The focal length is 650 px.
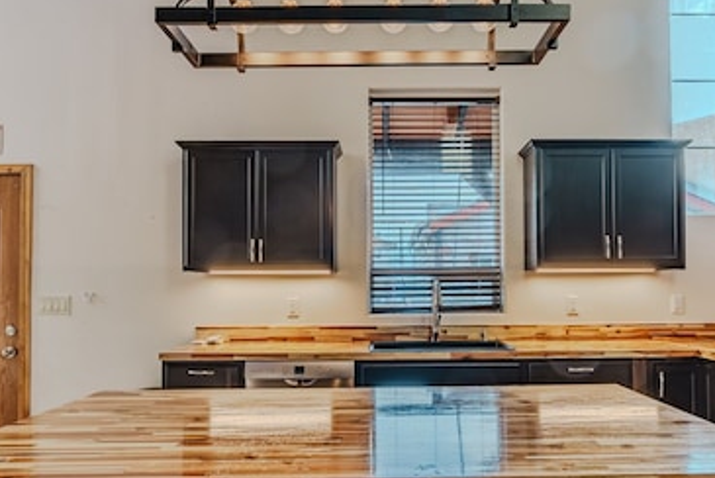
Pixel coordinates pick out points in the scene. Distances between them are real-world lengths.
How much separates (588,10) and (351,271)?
7.66 ft

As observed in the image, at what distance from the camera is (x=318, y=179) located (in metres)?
3.92

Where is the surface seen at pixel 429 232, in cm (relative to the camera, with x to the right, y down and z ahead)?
(48, -4, 428)

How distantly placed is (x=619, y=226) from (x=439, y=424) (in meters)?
2.61

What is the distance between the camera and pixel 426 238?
427 centimetres

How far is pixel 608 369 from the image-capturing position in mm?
3462

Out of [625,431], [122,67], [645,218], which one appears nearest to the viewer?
[625,431]

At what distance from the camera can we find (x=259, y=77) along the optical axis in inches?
175

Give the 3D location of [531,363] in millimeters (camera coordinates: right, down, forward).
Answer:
(966, 690, 3502)

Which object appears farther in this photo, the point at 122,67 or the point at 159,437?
the point at 122,67

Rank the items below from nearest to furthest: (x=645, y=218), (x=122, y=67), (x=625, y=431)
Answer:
(x=625, y=431), (x=645, y=218), (x=122, y=67)

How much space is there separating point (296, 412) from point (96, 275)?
300 cm

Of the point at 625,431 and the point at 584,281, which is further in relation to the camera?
the point at 584,281

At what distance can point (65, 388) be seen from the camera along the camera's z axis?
4.36 m

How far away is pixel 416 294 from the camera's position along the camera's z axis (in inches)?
167

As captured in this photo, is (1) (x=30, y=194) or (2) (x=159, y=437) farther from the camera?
(1) (x=30, y=194)

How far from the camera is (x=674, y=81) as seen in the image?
433 centimetres

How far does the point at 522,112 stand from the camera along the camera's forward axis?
14.1 feet

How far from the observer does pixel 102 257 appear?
14.5 feet

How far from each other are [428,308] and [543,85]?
1.66 metres

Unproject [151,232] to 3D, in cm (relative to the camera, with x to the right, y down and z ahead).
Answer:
(-134, -3, 442)

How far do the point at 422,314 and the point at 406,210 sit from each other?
2.27ft

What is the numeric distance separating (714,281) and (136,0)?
4.25m
